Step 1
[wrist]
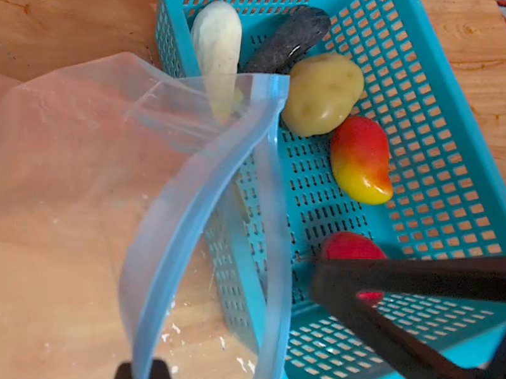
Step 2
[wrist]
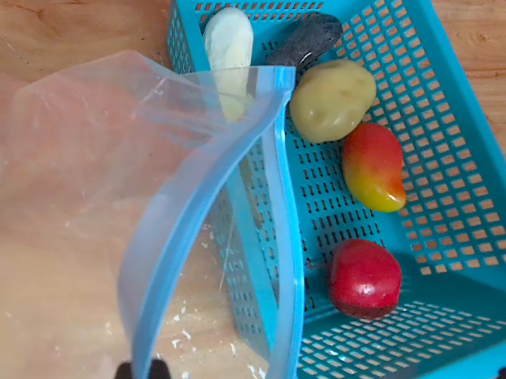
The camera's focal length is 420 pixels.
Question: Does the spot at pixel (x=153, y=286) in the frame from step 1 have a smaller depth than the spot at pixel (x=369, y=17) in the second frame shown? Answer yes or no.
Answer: Yes.

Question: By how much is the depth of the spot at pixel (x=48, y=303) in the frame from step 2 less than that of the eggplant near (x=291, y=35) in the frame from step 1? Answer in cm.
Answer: 14.5 cm.

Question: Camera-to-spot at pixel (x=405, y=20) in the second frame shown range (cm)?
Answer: 46.0 cm.

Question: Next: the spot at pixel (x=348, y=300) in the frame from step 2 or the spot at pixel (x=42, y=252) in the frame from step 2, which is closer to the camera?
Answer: The spot at pixel (x=42, y=252) in the frame from step 2.

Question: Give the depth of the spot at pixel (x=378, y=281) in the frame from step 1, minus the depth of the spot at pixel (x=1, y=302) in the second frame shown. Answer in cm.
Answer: -11.8 cm.

